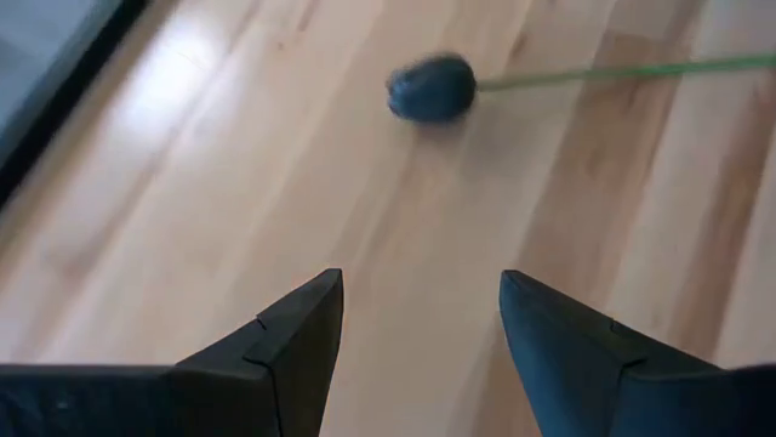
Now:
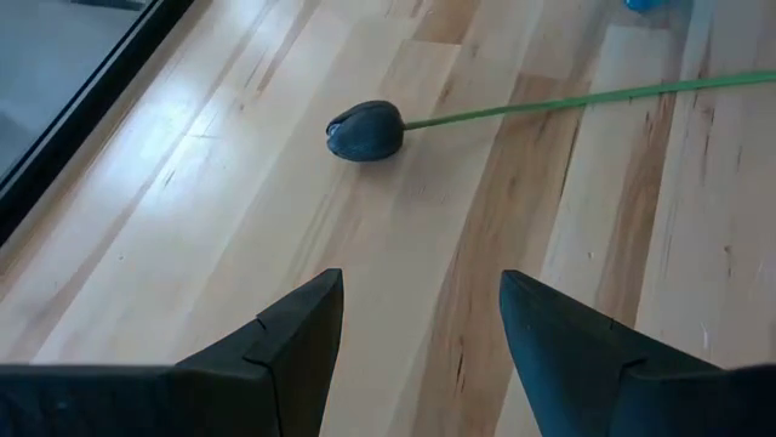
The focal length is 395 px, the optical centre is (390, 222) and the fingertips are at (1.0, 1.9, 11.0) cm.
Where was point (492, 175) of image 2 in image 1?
[572, 148]
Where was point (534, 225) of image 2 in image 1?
[616, 206]
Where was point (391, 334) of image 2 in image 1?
[453, 318]
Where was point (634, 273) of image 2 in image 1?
[727, 268]
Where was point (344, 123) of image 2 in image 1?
[413, 82]
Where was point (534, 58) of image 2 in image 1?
[624, 12]
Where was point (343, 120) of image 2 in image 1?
[411, 77]
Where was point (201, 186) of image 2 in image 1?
[238, 137]
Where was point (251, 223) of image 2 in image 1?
[297, 184]
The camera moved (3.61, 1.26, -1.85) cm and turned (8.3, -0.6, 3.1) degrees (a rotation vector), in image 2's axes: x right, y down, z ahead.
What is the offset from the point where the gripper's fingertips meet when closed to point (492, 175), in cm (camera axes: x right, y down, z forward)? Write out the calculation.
Match in image 1: (572, 148)
Lens distortion: small
With the camera's turn undone = (572, 148) rotated by (-8.3, 0.6, -3.1) degrees = (571, 196)
Shift in x = 571 - 492 = 79 px
Pixels from centre = 571 - 390 = 181 px
Depth = (focal length × move right - pixels from centre × move ahead) / shift = (395 × 3.61 - 181 × (-1.85)) / 79 = (1425.95 - (-334.85)) / 79 = 1760.8 / 79 = 22.3 cm
Right of the camera = (x - centre x) × depth / focal length = (492 - 390) × 22.3 / 395 = 5.8 cm
Down from the camera = (y - centre y) × depth / focal length = (175 - 222) × 22.3 / 395 = -2.7 cm
Offset = (right, down, depth) - fingertips = (5.8, -2.7, 22.3) - (1.0, 1.9, 11.0) = (4.8, -4.6, 11.3) cm
Between the fingers? no
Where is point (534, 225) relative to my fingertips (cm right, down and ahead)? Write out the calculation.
Match in image 1: (616, 206)
Lens distortion: small
With the camera's turn undone = (616, 206) rotated by (-8.3, 0.6, -3.1) degrees = (622, 251)
Shift in x = 622 - 534 = 88 px
Pixels from centre = 622 - 390 = 232 px
Depth = (focal length × move right - pixels from centre × move ahead) / shift = (395 × 3.61 - 232 × (-1.85)) / 88 = (1425.95 - (-429.2)) / 88 = 1855.15 / 88 = 21.1 cm
Right of the camera = (x - centre x) × depth / focal length = (534 - 390) × 21.1 / 395 = 7.7 cm
Down from the camera = (y - centre y) × depth / focal length = (225 - 222) × 21.1 / 395 = 0.2 cm
Offset = (right, down, depth) - fingertips = (7.7, 0.2, 21.1) - (1.0, 1.9, 11.0) = (6.7, -1.7, 10.1) cm
Between the fingers? no
